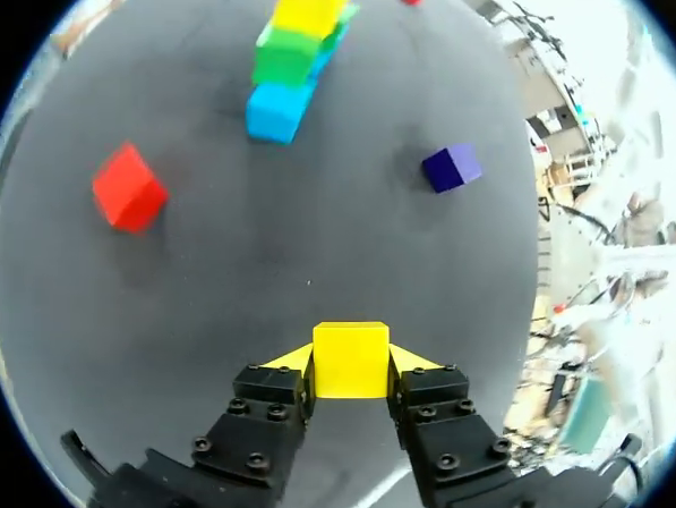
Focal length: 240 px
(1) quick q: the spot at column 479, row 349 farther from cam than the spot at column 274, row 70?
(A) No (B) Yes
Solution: (B)
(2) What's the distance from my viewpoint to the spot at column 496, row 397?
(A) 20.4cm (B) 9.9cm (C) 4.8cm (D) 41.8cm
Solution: (A)
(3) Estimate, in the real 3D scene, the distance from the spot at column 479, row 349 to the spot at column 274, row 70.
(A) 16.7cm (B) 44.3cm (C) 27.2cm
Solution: (C)
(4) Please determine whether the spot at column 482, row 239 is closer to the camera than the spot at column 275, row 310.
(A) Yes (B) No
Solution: (B)
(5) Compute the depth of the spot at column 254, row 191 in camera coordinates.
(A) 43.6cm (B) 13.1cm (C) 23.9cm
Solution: (B)
